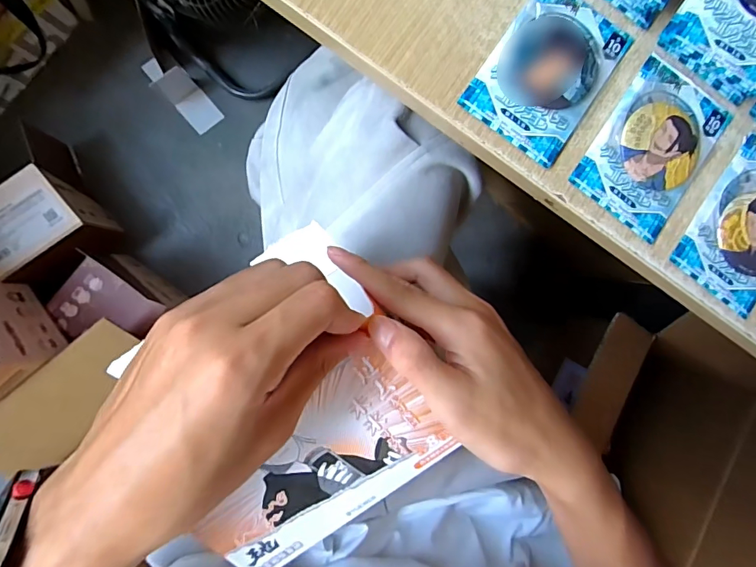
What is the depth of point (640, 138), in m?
0.281
